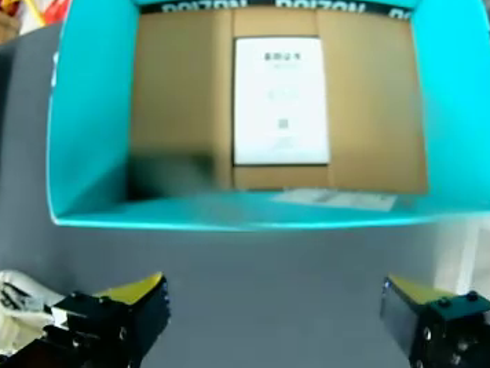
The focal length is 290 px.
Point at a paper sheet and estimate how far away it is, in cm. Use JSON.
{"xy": [280, 101], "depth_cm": 34.5}
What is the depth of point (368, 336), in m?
0.350
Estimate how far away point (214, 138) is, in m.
0.343
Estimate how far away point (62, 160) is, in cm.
20.6
